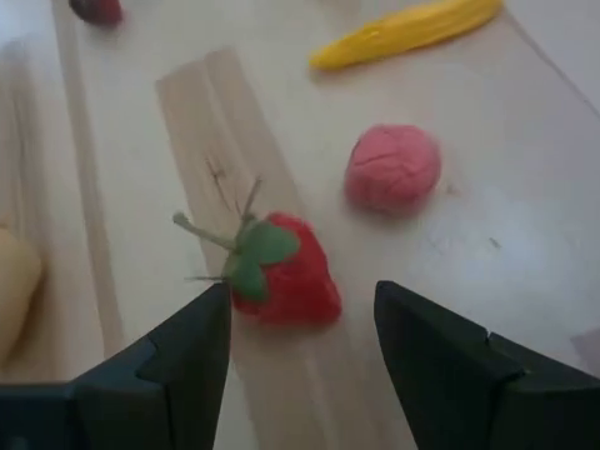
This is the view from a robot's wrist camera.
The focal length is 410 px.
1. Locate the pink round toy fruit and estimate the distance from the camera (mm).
(395, 165), 117 millimeters
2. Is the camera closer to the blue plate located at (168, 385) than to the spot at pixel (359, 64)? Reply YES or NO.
Can't see any blue plate
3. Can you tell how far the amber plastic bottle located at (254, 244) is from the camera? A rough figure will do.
Not in this picture
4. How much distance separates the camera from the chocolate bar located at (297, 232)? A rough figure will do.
Can't see any chocolate bar
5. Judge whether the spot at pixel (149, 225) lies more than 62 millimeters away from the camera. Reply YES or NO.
YES
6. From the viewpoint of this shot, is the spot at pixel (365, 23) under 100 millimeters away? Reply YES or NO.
NO
